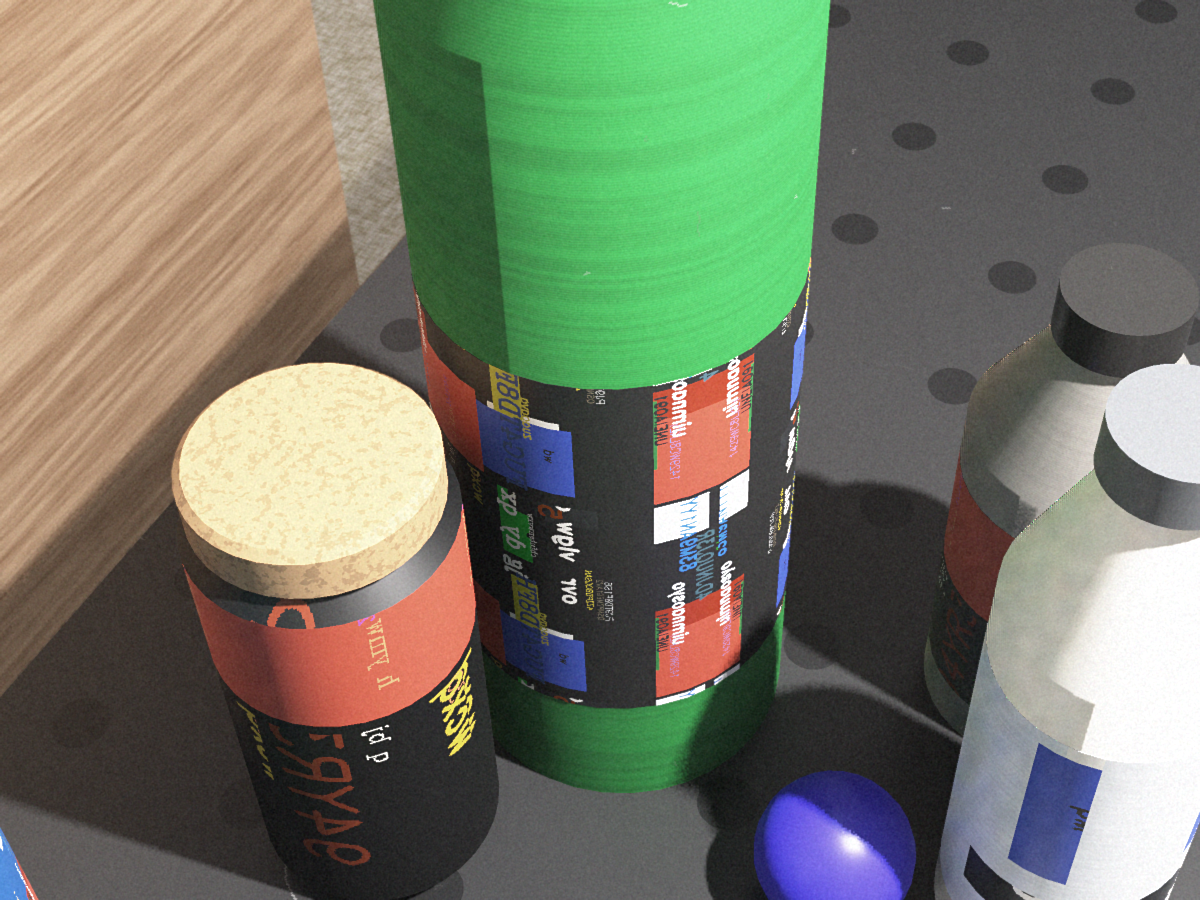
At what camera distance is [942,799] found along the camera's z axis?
48.3cm

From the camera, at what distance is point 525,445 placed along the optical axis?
0.39 meters

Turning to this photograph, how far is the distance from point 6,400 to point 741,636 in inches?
27.57

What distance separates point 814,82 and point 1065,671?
12.5cm

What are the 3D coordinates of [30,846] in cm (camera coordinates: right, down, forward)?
(-15.0, 10.5, 48.2)

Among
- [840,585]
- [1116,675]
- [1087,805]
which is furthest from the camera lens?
[840,585]

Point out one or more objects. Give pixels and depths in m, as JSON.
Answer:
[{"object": "ball", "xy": [834, 841], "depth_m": 0.433}]

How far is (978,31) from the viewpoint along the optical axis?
0.71 metres

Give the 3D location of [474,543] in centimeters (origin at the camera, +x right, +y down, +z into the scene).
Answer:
(-3.0, 2.2, 43.5)

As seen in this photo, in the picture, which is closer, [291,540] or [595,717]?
[291,540]

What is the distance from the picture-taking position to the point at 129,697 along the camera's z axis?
0.51 metres

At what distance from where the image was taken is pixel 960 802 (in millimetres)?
424

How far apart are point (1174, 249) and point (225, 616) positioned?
382 millimetres

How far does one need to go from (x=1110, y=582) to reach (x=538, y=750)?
186 mm

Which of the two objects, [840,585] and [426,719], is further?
[840,585]

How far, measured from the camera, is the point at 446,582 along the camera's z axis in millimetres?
393

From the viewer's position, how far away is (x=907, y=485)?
0.56 m

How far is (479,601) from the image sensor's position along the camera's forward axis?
453 mm
